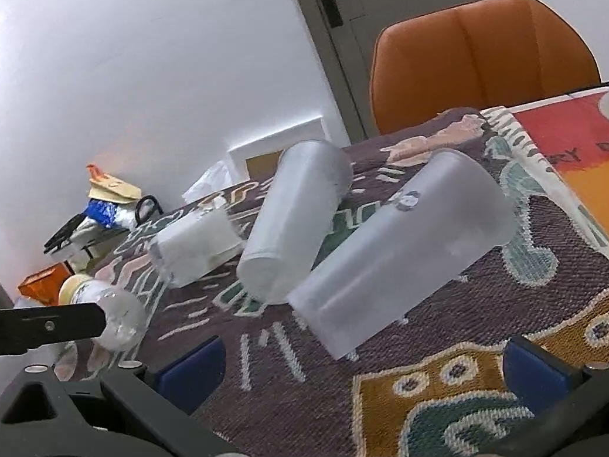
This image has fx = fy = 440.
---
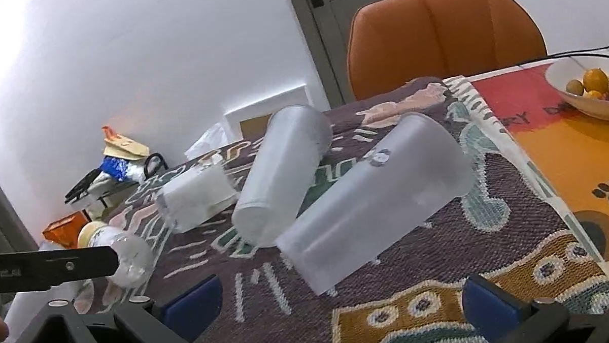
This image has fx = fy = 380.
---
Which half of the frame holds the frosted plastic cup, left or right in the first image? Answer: right
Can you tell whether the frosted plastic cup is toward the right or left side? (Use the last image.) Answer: right
